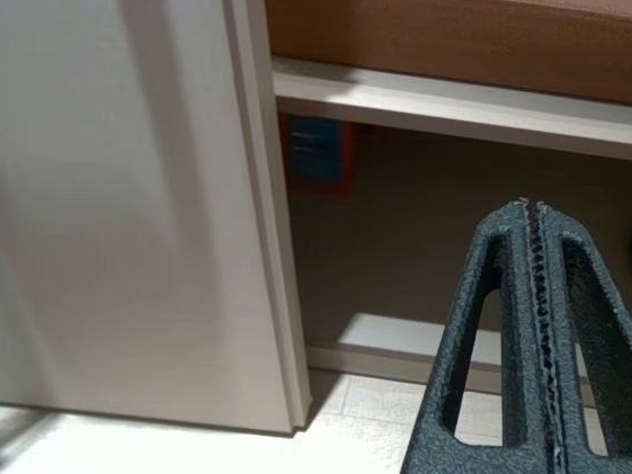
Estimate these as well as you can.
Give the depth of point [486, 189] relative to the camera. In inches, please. I'd estimate 42.9 in.
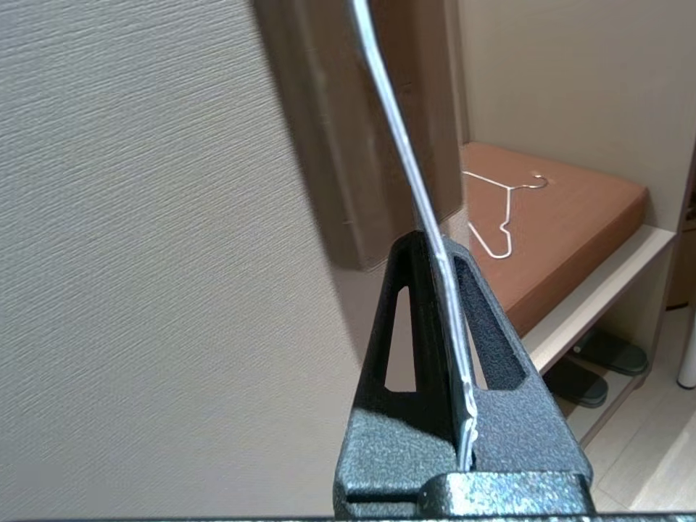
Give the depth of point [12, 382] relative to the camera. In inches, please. I'd estimate 6.2 in.
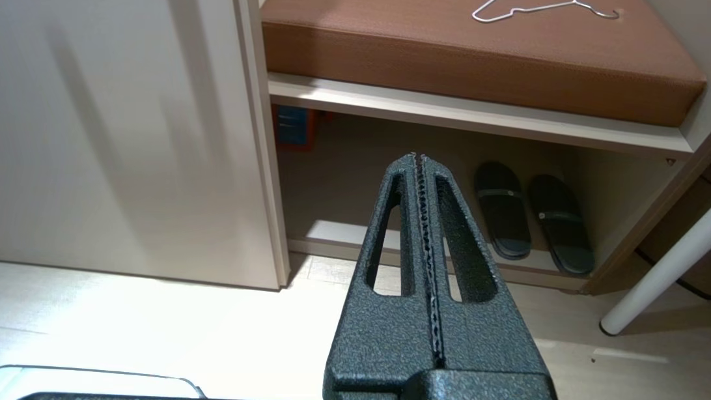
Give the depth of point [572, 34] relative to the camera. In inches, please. I'd estimate 24.8 in.
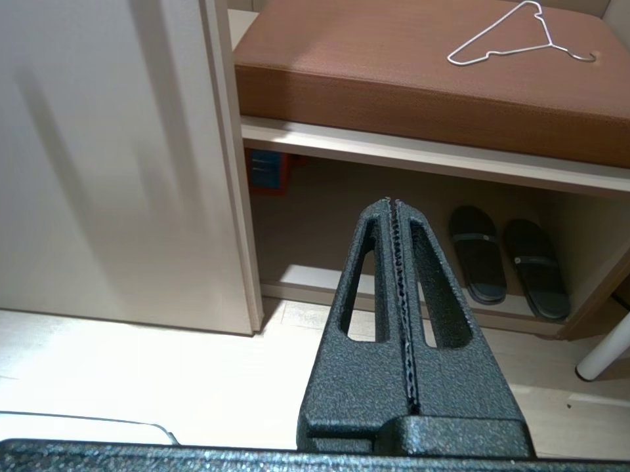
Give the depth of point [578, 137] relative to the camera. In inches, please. I'd estimate 23.7 in.
